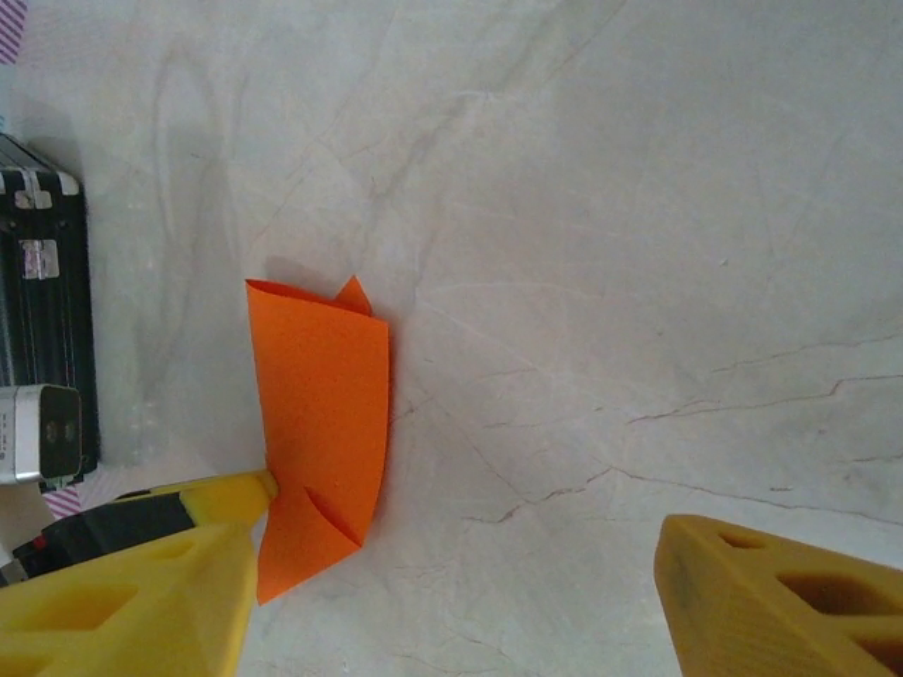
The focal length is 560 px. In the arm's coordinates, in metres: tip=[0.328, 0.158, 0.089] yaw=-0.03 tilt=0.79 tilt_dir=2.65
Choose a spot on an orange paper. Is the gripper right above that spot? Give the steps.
Orange paper: at (320, 349)
Spot straight below the gripper: (648, 437)
Gap right in the picture: about -0.142 m
Gap up in the picture: about 0.013 m
Picture right, in the arm's axes = (cos(yaw), sin(yaw)) = (cos(-0.03), sin(-0.03)) = (1.000, -0.030)
Picture up, in the arm's axes = (-sin(yaw), cos(yaw)) = (0.030, 1.000)
Move = gap right * picture right + gap up * picture up = -0.142 * (1.000, -0.030) + 0.013 * (0.030, 1.000) = (-0.142, 0.017) m
Goal = tip + move = (0.328, 0.158) + (-0.142, 0.017) = (0.186, 0.175) m
Distance to move = sqrt((-0.142)^2 + 0.017^2) = 0.143 m
Lined up (within 0.02 m)? 0.143 >= 0.02, so no
